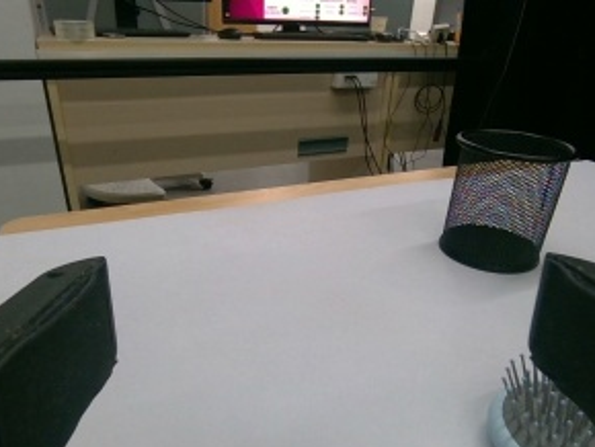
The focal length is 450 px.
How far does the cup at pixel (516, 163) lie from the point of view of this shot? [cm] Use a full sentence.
The cup at pixel (516, 163) is at a depth of 32.0 cm.
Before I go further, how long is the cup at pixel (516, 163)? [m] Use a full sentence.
Measured end to end, the cup at pixel (516, 163) is approximately 0.125 m.
